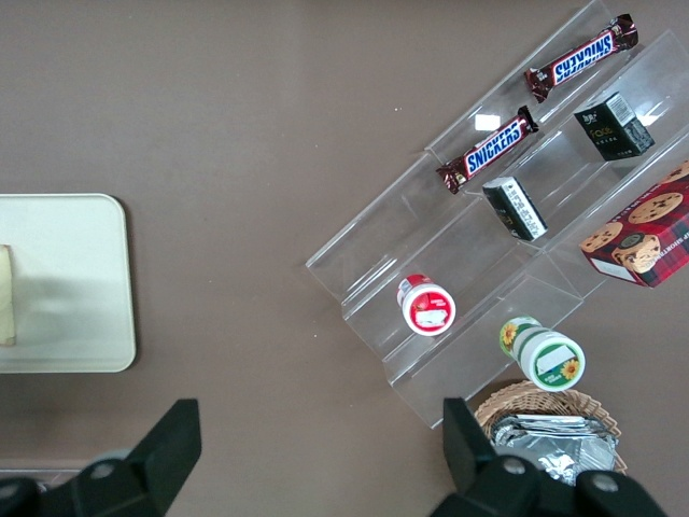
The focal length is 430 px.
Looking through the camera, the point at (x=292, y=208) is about 24 inches away.
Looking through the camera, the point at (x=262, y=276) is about 24 inches away.
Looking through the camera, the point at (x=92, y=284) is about 25 inches away.
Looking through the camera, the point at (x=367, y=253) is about 24 inches away.
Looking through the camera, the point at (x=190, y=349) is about 25 inches away.
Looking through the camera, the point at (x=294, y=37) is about 23 inches away.
